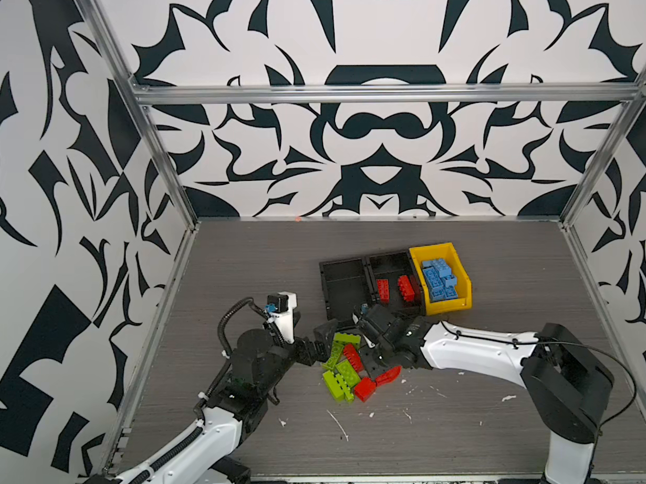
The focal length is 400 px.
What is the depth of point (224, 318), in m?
0.579
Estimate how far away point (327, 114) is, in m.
1.023
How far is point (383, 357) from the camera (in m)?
0.767
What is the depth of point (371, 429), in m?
0.850
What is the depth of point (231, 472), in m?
0.653
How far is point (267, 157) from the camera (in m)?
1.113
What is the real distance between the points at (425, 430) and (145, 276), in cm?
79.0
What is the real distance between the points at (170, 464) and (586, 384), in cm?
52.6
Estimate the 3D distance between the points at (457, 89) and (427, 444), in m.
0.821
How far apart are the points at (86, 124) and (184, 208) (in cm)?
41.6
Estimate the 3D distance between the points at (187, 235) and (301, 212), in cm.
37.0
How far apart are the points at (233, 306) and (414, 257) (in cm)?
57.7
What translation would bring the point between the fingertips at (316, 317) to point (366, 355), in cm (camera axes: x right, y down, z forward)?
10.5, 7.5, -1.8
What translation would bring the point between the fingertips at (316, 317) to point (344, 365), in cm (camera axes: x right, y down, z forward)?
5.4, 12.6, 9.6
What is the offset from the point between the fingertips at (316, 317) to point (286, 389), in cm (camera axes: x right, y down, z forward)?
-7.6, 17.3, 6.9
